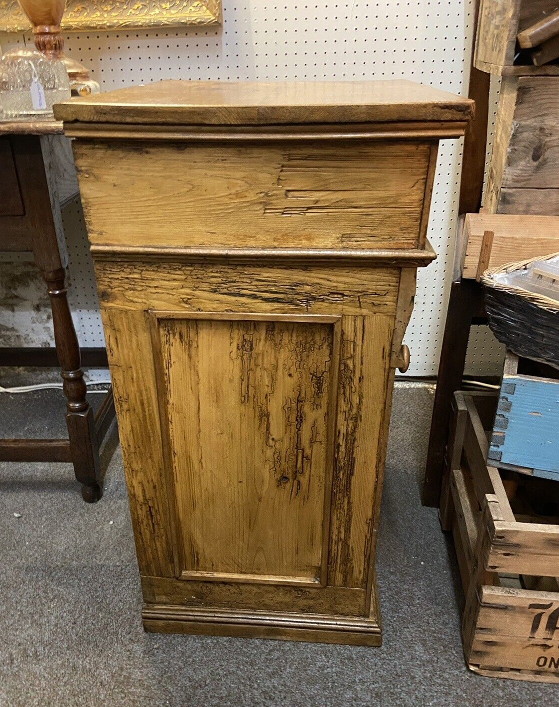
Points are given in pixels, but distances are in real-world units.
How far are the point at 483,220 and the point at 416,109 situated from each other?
46cm

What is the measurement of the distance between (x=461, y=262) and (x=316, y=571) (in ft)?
2.17

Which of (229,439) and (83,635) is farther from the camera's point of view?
(83,635)

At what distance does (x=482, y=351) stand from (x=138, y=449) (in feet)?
4.13

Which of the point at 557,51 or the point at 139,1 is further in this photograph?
the point at 139,1

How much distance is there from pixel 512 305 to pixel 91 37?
1.28 metres

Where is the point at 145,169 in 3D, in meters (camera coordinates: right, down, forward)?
(-0.18, -0.25, 0.75)

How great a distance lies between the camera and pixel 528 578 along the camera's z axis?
3.76 feet

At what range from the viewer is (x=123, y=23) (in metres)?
1.43

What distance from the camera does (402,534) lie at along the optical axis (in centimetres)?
133

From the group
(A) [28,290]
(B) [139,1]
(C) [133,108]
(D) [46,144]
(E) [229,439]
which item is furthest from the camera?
(A) [28,290]

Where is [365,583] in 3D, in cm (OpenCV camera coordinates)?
(16, 42, 104)

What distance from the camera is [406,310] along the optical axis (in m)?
0.81

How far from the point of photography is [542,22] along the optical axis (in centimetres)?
94

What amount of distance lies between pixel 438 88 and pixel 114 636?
1.53m

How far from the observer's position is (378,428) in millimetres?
900

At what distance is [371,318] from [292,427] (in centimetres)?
23

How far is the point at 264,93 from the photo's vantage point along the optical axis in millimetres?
864

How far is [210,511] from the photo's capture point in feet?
3.31

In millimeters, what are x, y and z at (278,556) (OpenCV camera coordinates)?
(-1, 375, 1043)

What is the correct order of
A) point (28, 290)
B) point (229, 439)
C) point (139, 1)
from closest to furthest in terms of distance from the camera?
point (229, 439)
point (139, 1)
point (28, 290)

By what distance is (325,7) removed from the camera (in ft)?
4.70

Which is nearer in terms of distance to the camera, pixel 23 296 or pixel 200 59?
pixel 200 59
